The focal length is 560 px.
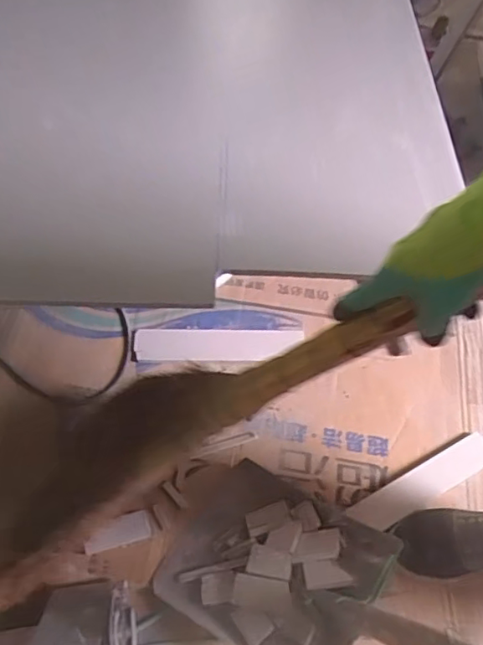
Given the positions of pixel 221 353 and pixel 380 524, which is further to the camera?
pixel 221 353

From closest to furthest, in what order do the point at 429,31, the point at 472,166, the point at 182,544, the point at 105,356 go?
1. the point at 182,544
2. the point at 105,356
3. the point at 472,166
4. the point at 429,31

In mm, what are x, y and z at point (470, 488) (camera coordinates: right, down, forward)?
(340, 249, 838)

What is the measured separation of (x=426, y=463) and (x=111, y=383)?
0.517 m

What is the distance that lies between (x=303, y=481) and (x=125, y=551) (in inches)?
11.06

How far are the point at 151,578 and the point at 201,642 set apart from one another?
0.104m

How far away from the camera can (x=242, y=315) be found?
1.006 metres

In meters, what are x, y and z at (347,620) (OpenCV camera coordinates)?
(0.124, 0.349, 0.645)

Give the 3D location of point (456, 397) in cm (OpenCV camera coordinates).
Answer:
(35.4, 12.5, 93.2)

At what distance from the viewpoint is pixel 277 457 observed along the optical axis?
86.6 cm

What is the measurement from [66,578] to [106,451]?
180mm

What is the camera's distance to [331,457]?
2.874 feet

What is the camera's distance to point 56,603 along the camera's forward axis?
2.154 feet

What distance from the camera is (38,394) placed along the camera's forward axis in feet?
2.966

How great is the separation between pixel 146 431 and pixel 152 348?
0.876 feet

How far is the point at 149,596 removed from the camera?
72.7 cm

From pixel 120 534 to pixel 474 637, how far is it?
0.494 metres

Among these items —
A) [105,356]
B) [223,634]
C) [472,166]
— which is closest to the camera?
[223,634]

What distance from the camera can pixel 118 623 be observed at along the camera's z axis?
0.649 m

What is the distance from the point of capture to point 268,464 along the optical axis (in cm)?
86.0

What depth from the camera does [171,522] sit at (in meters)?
0.793

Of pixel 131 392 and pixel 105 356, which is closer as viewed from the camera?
pixel 131 392

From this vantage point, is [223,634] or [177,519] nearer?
[223,634]
